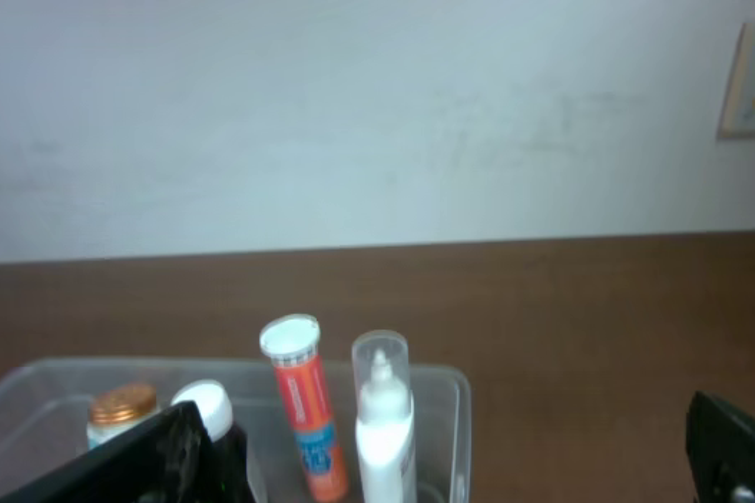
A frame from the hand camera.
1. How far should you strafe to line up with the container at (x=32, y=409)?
280 mm to the left
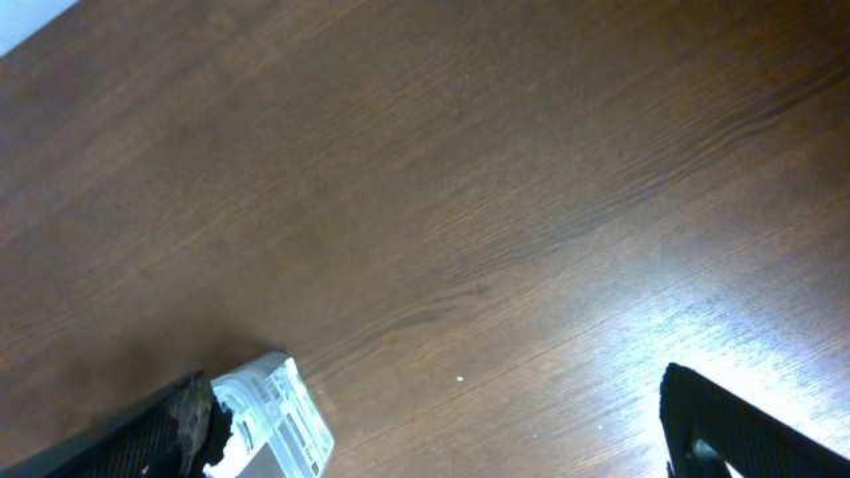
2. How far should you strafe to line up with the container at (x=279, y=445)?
105 mm to the left
